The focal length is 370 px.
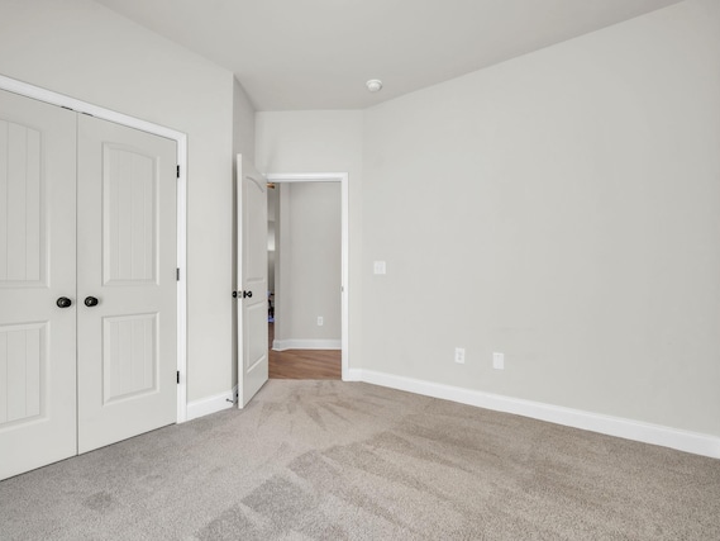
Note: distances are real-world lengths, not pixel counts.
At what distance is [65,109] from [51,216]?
0.64 metres

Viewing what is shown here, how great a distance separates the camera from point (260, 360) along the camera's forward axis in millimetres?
3476

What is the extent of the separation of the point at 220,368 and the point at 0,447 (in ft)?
4.32

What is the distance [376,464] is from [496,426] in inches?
41.3

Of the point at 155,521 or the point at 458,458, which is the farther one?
the point at 458,458

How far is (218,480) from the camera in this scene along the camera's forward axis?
1.92 metres

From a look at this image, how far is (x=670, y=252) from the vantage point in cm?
235

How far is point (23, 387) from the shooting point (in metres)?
1.98

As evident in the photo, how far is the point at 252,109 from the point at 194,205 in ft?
4.66

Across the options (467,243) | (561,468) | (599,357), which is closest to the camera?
(561,468)

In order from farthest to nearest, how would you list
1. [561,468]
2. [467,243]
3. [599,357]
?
1. [467,243]
2. [599,357]
3. [561,468]

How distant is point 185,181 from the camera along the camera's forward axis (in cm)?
272

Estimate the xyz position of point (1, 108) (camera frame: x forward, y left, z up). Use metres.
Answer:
(1.90, 1.88, 0.85)

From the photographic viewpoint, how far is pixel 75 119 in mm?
2169

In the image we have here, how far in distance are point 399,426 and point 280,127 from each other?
3023 mm

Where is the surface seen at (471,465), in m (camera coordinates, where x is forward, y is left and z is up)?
(2.10, -0.63, -1.10)

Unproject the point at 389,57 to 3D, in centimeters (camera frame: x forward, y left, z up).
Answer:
(286, -22, 165)

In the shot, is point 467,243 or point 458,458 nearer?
point 458,458

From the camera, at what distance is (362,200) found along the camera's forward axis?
3779 mm

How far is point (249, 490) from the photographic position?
183 centimetres

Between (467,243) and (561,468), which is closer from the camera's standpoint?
(561,468)

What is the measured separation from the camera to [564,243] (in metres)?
2.70

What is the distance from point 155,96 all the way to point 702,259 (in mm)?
3694
